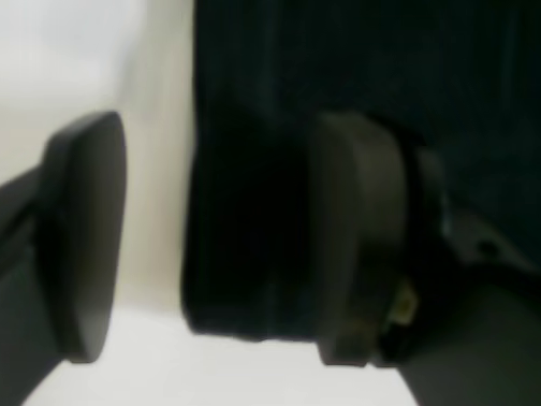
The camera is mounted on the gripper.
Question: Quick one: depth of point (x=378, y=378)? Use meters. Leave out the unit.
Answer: 0.145

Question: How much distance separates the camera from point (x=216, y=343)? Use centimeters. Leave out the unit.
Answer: 13.9

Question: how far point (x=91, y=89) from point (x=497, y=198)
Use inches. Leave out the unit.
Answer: 3.8

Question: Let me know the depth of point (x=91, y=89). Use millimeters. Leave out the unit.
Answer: 134

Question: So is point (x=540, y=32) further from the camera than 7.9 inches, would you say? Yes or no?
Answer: no

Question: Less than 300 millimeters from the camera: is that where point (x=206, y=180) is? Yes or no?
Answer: yes

